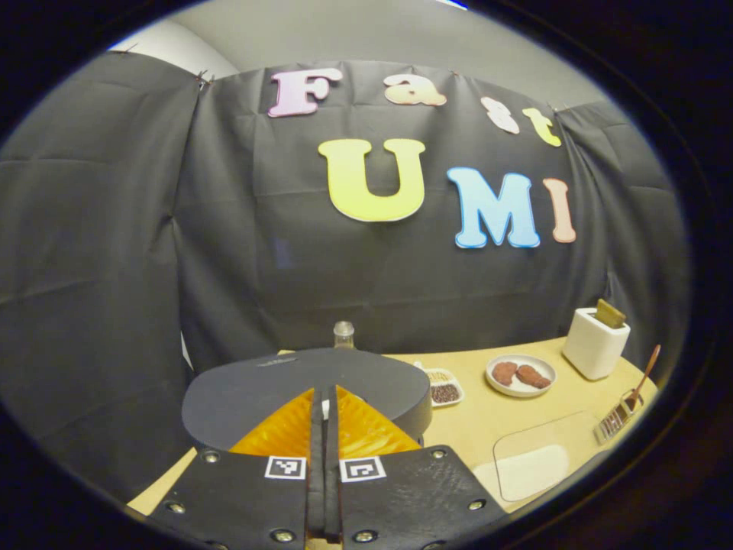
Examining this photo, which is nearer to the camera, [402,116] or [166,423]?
[166,423]

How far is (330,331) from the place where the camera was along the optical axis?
0.776 meters

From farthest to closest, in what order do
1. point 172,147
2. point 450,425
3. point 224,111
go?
point 224,111 > point 172,147 > point 450,425

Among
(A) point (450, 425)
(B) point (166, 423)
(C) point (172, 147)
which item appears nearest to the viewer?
(A) point (450, 425)

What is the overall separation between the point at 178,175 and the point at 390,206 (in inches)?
31.71

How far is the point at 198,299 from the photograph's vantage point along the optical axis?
703 millimetres

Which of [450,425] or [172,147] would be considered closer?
[450,425]

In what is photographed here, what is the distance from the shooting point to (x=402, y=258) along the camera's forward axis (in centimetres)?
76.9

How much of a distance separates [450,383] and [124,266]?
0.977m

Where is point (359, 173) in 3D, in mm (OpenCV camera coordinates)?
(-12, -369, 718)

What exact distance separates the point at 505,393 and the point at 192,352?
1.037 metres

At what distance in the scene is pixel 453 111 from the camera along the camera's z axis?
75.1cm

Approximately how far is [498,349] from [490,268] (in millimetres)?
315

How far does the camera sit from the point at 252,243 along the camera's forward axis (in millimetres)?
718

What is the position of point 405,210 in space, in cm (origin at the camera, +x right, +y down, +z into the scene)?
(12.5, -22.6, 73.0)

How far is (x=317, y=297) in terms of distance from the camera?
2.481ft

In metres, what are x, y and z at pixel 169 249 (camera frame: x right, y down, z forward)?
(-0.667, -0.106, 0.630)

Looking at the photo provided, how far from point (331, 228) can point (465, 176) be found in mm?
527

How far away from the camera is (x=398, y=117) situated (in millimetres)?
738

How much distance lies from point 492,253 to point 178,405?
128.4 cm

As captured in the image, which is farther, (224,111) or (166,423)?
(224,111)

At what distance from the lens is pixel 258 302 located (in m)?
0.742

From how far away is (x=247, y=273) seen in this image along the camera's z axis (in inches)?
28.41
